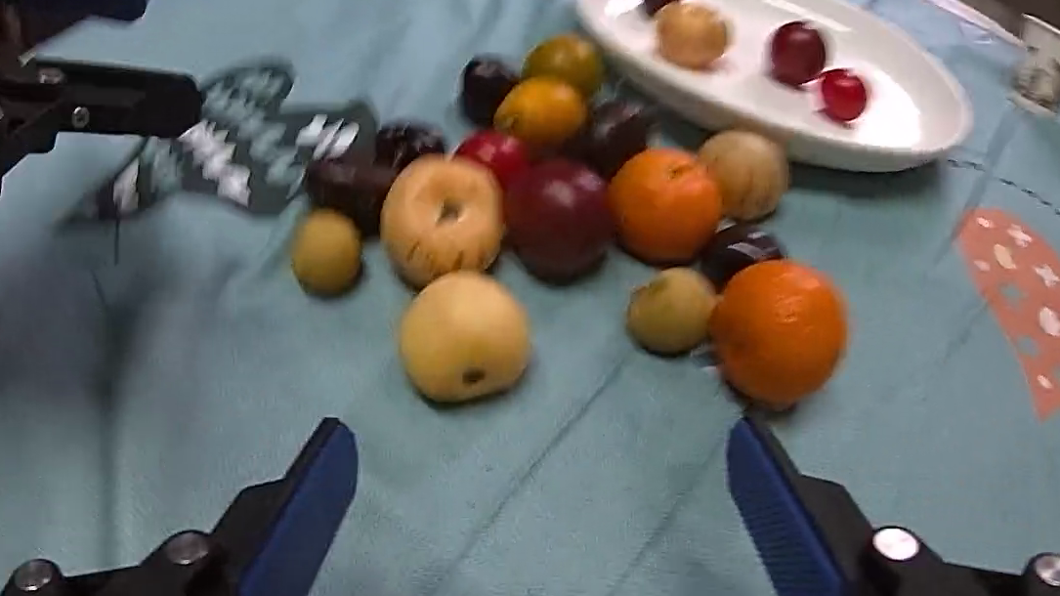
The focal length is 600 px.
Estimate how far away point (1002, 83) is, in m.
0.426
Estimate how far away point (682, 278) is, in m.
0.192
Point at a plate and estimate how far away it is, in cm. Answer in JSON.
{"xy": [918, 107], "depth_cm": 32.8}
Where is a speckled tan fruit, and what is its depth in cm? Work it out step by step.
Pixel: (749, 169)
Edges: (730, 131), (769, 214)
Size in the image = √((769 − 730)² + (214 − 131)²) = 92 px
Real size ≈ 3.9 cm
Distance = focal length × real size ÷ size in the image = 600 × 3.9 ÷ 92 = 25.4 cm
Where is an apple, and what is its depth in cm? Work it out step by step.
Pixel: (554, 209)
Edges: (547, 162), (571, 279)
Size in the image = √((571 − 547)² + (279 − 162)²) = 119 px
Real size ≈ 4.2 cm
Distance = focal length × real size ÷ size in the image = 600 × 4.2 ÷ 119 = 21.2 cm
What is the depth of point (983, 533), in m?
0.153
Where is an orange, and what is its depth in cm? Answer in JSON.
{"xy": [777, 323], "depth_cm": 16.7}
